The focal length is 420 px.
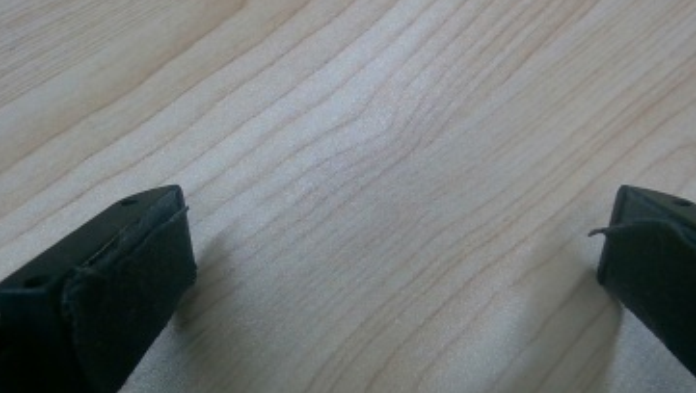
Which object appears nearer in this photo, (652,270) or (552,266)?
(652,270)

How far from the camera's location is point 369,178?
0.106m

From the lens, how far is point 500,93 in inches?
4.56

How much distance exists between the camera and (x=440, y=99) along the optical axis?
116 millimetres

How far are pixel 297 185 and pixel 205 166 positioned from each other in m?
0.025

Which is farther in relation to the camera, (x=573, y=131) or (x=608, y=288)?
(x=573, y=131)

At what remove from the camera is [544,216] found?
0.330 ft

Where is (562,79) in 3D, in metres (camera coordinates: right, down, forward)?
(0.061, -0.033, 0.117)

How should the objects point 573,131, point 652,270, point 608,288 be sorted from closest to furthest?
point 652,270 < point 608,288 < point 573,131

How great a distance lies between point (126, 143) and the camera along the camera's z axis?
11.3 centimetres

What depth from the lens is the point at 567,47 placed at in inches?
4.80

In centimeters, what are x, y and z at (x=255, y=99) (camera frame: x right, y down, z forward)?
(-2.5, -2.7, 11.8)

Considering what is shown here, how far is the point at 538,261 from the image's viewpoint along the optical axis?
0.096 meters

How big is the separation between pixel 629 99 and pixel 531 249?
0.183 feet

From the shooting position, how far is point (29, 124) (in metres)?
0.116

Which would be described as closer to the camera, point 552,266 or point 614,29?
point 552,266

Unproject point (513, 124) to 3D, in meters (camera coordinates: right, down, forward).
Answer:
(0.045, -0.019, 0.112)

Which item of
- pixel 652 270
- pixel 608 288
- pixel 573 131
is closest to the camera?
pixel 652 270

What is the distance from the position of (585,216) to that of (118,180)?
11.7 cm

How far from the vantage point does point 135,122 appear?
0.116 metres

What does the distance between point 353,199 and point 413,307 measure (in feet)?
0.098

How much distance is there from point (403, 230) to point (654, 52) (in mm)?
94

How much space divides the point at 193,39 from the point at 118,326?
92 millimetres
